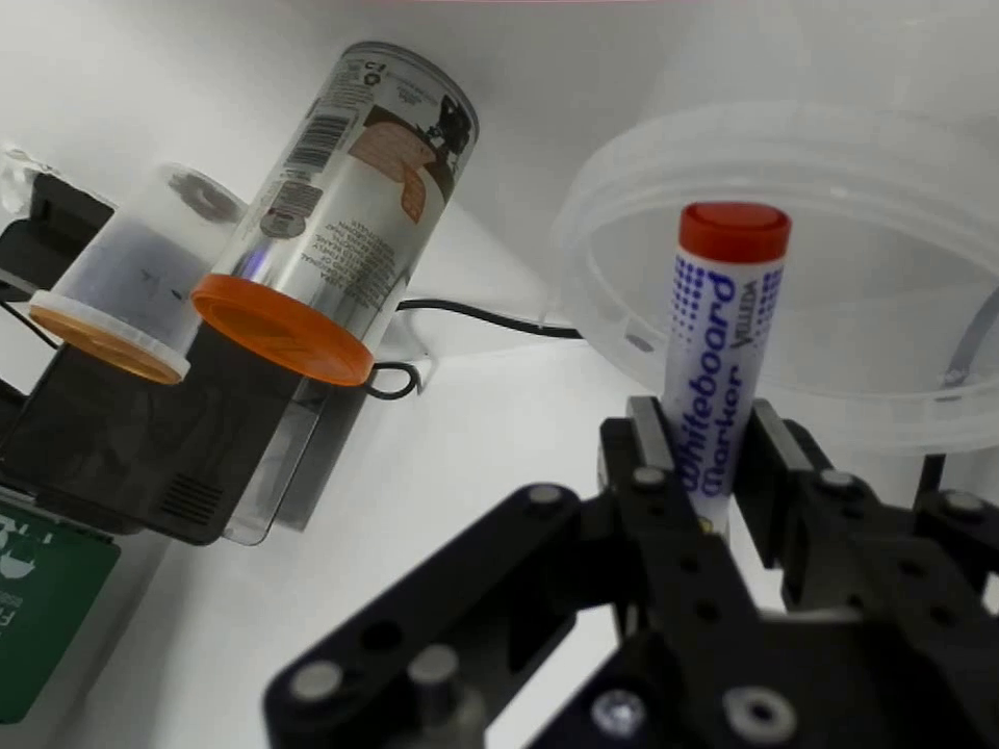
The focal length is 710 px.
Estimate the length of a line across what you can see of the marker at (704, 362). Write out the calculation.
Actual span ≈ 1.9 cm
Endpoints: (669, 356), (759, 373)
Span in pixels = √((759 − 669)² + (373 − 356)²) = 92 px
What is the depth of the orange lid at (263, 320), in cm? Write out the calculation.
Actual span ≈ 7.4 cm
Endpoints: (195, 289), (369, 370)
Span in pixels = √((369 − 195)² + (370 − 289)²) = 192 px
Distance = focal length × actual span / span in pixels = 710 × 7.4 / 192 = 27.4 cm
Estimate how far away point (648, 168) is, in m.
0.117
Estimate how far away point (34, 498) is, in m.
0.622
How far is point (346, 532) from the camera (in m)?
0.697
